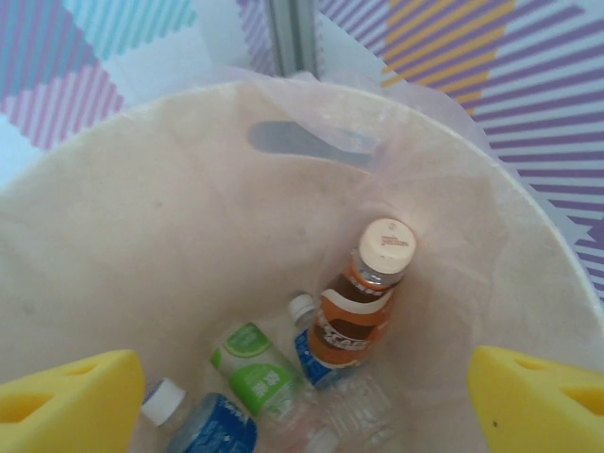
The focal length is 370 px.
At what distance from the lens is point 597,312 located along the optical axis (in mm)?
117

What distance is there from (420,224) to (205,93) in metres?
0.14

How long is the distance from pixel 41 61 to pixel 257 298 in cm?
26.7

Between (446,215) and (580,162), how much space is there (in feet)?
0.21

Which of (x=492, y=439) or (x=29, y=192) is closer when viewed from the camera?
(x=492, y=439)

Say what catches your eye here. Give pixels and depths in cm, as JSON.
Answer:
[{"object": "blue-labelled bottle", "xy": [215, 425], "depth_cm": 28.2}, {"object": "orange-labelled bottle", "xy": [359, 316], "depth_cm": 25.9}, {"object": "green-labelled bottle", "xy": [255, 373], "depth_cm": 34.3}]

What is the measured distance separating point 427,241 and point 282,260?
0.15m

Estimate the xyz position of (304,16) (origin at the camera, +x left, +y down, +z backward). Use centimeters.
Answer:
(-0.6, -18.6, -32.4)

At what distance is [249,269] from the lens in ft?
1.07

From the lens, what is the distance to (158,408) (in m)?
0.29

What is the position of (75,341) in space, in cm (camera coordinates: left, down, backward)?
(13.3, 6.8, -22.0)

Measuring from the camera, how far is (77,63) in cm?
29.5

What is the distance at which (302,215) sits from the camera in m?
0.27

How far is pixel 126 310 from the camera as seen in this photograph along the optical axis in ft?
0.83

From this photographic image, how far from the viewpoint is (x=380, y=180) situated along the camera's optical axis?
0.21 meters

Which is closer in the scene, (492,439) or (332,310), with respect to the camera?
(492,439)

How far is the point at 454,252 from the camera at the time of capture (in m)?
0.19

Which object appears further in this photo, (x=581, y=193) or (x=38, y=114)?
(x=38, y=114)
